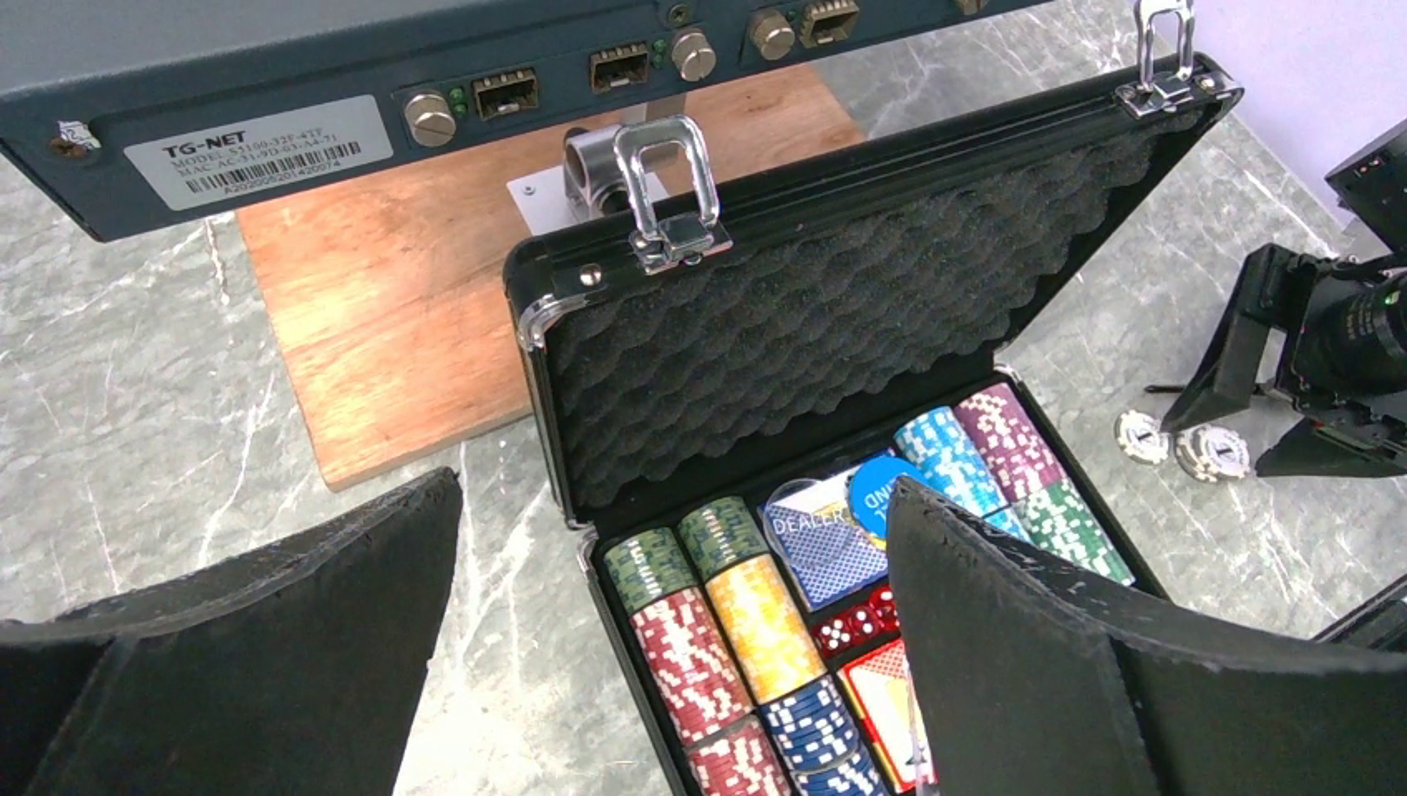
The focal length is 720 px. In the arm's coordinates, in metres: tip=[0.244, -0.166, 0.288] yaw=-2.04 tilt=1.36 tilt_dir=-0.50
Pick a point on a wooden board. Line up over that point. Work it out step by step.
Wooden board: at (379, 249)
Spot straight below the gripper: (624, 653)
Gap right in the image ≈ -0.176 m
Gap up in the image ≈ 0.249 m
Image right, in the arm's axes = (cos(yaw), sin(yaw)) = (cos(-2.04), sin(-2.04)) = (-0.452, -0.892)
Image up, in the arm's axes = (-sin(yaw), cos(yaw)) = (0.892, -0.452)
Move = gap right × image right + gap up × image up = -0.176 × (-0.452, -0.892) + 0.249 × (0.892, -0.452) = (0.302, 0.044) m
Target = tip + move = (0.244, -0.166) + (0.302, 0.044) = (0.546, -0.122) m
Length of the move = √(0.302² + 0.044²) = 0.305 m
Lined up to begin with (within 0.02 m)? 0.305 ≥ 0.02, so no
